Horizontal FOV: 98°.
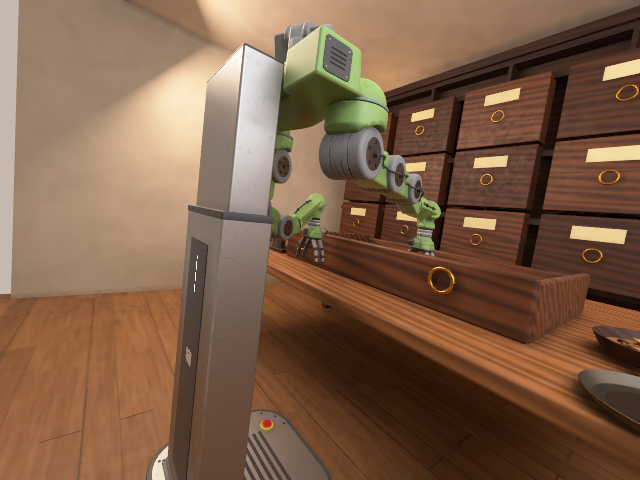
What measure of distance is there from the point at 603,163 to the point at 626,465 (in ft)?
5.639

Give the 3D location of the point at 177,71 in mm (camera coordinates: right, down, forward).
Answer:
(-1442, -1706, 2806)

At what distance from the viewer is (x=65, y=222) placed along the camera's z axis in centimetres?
246.3

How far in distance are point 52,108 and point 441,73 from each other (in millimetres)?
3541

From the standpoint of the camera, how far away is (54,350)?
1.693 meters

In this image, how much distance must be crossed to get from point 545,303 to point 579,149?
6.046 ft

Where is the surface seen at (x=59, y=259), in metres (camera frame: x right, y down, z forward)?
(-2.326, 0.174, 2.475)

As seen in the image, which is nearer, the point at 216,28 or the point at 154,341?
the point at 154,341

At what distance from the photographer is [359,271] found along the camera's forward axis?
120.7cm

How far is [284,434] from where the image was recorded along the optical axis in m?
0.966

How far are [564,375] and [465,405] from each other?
133.7 cm

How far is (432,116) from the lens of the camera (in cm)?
280.7

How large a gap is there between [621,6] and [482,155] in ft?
3.947

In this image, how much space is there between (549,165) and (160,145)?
138.61 inches

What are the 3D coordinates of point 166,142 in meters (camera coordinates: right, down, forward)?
(-1.572, -0.999, 2.839)

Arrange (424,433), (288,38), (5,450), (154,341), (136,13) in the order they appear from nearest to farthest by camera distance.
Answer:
(288,38) → (5,450) → (424,433) → (154,341) → (136,13)

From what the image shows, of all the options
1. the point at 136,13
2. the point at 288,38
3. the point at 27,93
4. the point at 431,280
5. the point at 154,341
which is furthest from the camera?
the point at 136,13

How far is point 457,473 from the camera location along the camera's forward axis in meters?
1.189

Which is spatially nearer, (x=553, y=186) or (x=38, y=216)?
(x=553, y=186)

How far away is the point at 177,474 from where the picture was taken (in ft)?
2.277

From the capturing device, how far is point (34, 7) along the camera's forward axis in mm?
2170

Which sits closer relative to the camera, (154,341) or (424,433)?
(424,433)

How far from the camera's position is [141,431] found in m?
1.198
